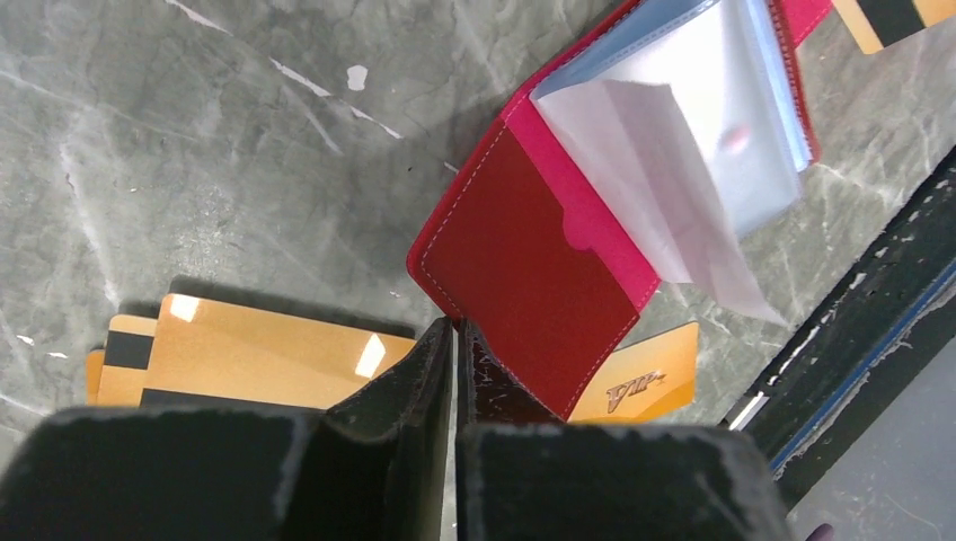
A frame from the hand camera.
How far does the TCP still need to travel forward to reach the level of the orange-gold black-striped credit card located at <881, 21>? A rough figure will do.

About 11 centimetres, forward only.

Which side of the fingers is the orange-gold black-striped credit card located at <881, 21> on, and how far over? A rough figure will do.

About 16 centimetres to the right.

